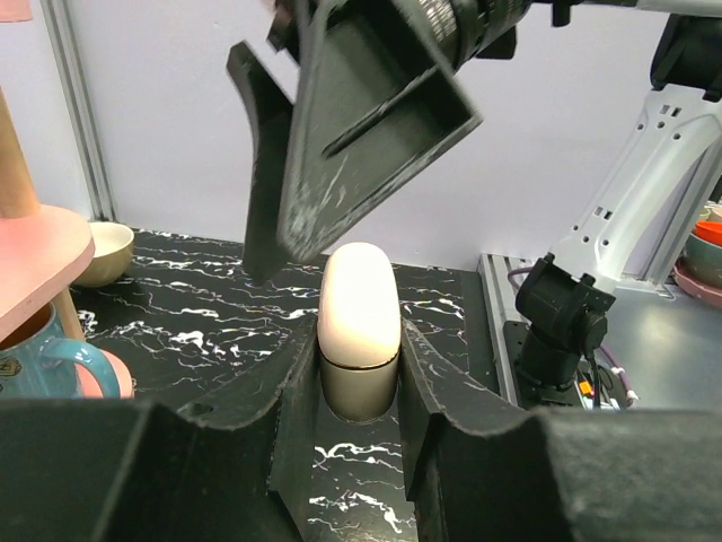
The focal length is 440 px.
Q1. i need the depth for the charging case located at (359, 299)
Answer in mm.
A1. It's about 116 mm away.

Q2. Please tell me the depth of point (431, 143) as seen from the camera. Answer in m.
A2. Roughly 0.159 m.

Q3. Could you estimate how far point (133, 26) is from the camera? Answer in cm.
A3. Close to 68.3 cm.

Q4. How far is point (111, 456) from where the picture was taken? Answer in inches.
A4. Roughly 1.2 in.

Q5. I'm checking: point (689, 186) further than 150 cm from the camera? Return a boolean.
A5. False

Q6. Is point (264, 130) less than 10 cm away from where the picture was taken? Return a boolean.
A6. False

